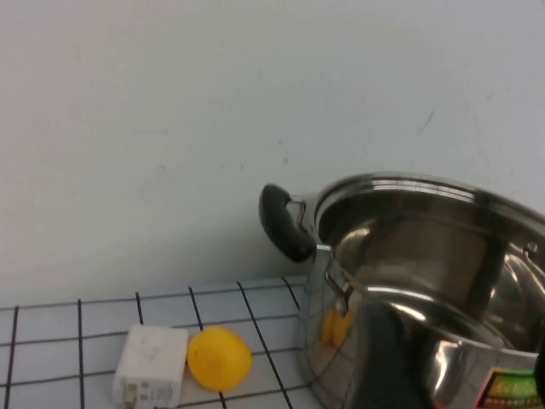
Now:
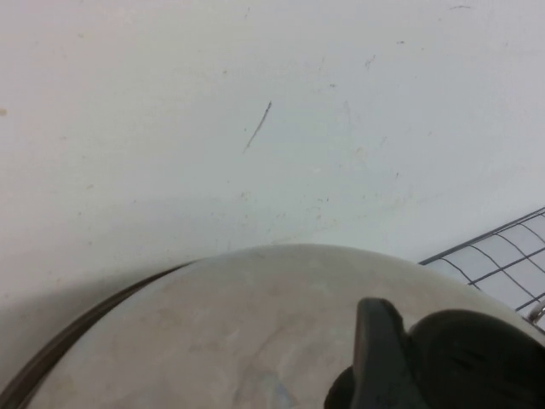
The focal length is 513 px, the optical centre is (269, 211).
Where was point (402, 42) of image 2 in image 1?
[510, 89]
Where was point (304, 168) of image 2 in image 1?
[452, 155]
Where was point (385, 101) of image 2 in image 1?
[501, 122]
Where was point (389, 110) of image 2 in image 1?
[505, 127]
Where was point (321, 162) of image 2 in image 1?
[462, 153]
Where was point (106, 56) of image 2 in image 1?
[367, 90]
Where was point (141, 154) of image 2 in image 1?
[373, 134]
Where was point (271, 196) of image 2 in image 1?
[432, 168]
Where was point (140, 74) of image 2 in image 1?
[378, 98]
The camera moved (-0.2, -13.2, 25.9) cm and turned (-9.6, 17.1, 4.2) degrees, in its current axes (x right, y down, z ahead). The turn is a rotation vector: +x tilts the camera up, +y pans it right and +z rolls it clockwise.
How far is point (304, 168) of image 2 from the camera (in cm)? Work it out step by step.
Match in image 1: (452, 155)
Lens distortion: small
Corrected for the turn = (452, 155) rotated by (9.6, -17.1, -4.2) degrees = (287, 63)
Disparity in y = 63 - 168 = -105 px
Pixels from centre = 63 - 211 = -148 px
Depth = (focal length · move down - pixels from centre · move ahead) / disparity = (513 · (-13.2) - (-148) · 25.9) / (-105) = (-6771.6 - (-3833.2)) / (-105) = -2938.4 / (-105) = 28.0 cm
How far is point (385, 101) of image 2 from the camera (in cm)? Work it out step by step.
Match in image 1: (501, 122)
Lens distortion: small
Corrected for the turn = (501, 122) rotated by (9.6, -17.1, -4.2) degrees = (330, 30)
Disparity in y = 30 - 101 = -71 px
Pixels from centre = 30 - 211 = -181 px
Depth = (focal length · move down - pixels from centre · move ahead) / disparity = (513 · (-13.2) - (-181) · 25.9) / (-71) = (-6771.6 - (-4687.9)) / (-71) = -2083.7 / (-71) = 29.3 cm
